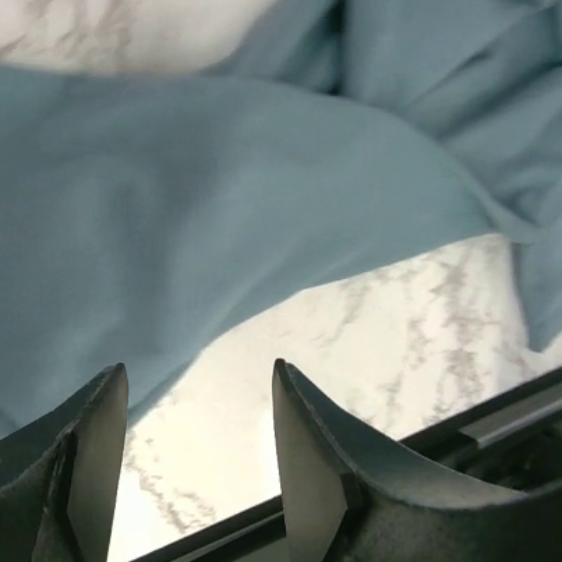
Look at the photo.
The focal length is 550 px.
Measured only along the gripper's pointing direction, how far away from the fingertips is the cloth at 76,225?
I'd say 9 cm.
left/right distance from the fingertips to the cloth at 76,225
Roughly 5 cm left for the cloth at 76,225.
